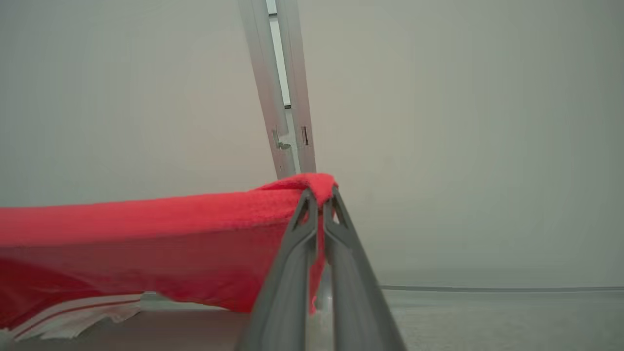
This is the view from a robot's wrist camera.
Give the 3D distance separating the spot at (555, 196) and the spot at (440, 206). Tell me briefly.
Estimated: 0.243 m.
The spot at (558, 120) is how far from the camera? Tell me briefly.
That's 0.417 m.
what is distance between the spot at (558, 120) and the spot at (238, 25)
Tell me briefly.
Around 0.582 m, point to point.
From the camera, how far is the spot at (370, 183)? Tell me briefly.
It's roughly 0.486 m from the lens.
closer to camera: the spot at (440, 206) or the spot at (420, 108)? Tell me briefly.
The spot at (420, 108) sits closer.
